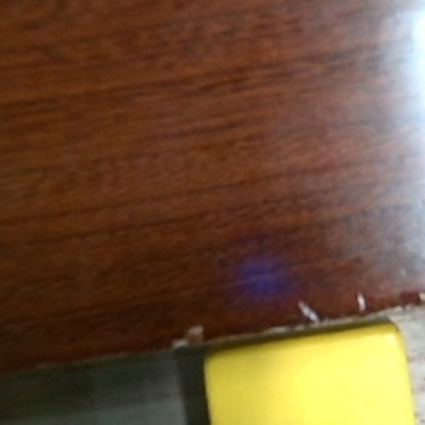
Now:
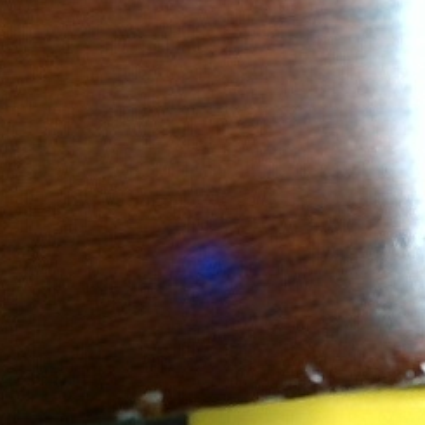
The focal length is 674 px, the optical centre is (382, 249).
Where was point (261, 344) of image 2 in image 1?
[268, 290]
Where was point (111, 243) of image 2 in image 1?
[164, 225]
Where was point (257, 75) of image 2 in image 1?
[256, 105]
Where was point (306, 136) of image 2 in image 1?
[291, 144]
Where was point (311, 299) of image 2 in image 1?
[302, 257]
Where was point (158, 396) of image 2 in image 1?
[200, 329]
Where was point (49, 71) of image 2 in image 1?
[117, 113]
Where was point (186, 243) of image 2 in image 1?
[214, 223]
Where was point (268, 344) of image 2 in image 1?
[273, 290]
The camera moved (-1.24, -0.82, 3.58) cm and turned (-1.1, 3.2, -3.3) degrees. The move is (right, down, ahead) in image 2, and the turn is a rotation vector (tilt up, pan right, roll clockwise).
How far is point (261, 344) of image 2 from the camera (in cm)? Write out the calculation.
In image 1: (268, 290)
Lens distortion: small
Corrected for the turn = (268, 290) rotated by (1.1, -3.2, 3.3) degrees = (227, 270)
Disparity in y = 270 - 344 = -74 px
Pixels from centre = 270 - 249 = 21 px
Depth = (focal length * move down - pixels from centre * move ahead) / disparity = (674 * (-0.82) - 21 * 3.58) / (-74) = (-552.68 - 75.18) / (-74) = -627.86 / (-74) = 8.5 cm
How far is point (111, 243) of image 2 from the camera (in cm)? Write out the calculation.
In image 1: (164, 225)
Lens distortion: small
Corrected for the turn = (164, 225) rotated by (1.1, -3.2, 3.3) degrees = (124, 198)
Disparity in y = 198 - 243 = -45 px
Pixels from centre = 198 - 249 = -51 px
Depth = (focal length * move down - pixels from centre * move ahead) / disparity = (674 * (-0.82) - (-51) * 3.58) / (-45) = (-552.68 - (-182.58)) / (-45) = -370.1 / (-45) = 8.2 cm
